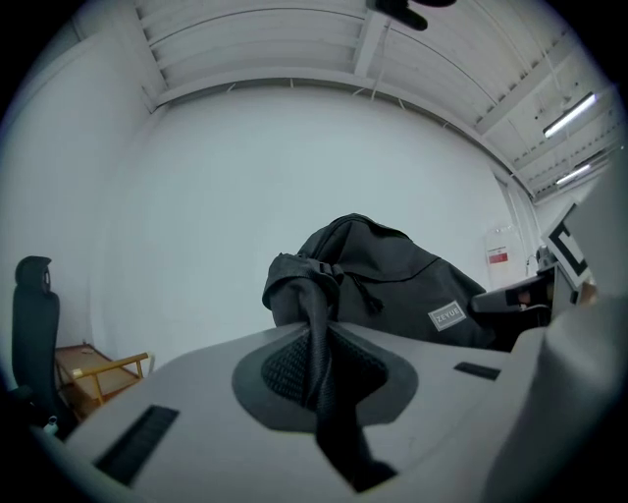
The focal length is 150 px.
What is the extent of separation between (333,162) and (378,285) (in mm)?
748

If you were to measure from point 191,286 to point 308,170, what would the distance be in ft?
2.508

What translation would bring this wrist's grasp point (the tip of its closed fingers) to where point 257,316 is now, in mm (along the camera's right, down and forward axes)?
(-233, 206, 411)

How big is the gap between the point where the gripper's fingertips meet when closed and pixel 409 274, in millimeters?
175

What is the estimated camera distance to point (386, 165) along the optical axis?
791mm

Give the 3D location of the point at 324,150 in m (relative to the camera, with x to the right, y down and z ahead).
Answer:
(0.048, -0.563, 0.750)

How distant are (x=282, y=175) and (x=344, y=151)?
40.8cm

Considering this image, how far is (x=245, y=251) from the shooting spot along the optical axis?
0.572m

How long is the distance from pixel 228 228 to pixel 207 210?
0.498 feet

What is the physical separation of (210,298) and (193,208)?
0.429 metres

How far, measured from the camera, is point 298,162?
2.316 feet

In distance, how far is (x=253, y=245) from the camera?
58.2cm

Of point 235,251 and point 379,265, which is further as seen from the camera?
point 235,251

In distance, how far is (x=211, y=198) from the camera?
1.970ft

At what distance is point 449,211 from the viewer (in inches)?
31.10

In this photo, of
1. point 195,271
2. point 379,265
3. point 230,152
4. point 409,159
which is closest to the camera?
point 379,265

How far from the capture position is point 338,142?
0.782 m

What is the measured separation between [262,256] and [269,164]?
1.570 ft

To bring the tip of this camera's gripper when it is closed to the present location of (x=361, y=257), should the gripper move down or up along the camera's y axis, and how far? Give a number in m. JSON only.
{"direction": "up", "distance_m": 0.040}

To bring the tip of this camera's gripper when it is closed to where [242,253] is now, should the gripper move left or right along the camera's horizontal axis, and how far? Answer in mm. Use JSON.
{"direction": "left", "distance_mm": 306}

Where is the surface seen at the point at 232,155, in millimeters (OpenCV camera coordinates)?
(-460, -516, 669)

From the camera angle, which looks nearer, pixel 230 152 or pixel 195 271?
pixel 195 271

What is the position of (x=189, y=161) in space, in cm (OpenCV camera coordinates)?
(-73.5, -51.4, 63.0)

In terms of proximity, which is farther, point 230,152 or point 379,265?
point 230,152

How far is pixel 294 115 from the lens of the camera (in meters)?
0.806

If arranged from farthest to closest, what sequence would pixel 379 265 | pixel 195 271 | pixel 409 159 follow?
pixel 409 159 → pixel 195 271 → pixel 379 265

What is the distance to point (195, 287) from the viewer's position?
50.7 cm
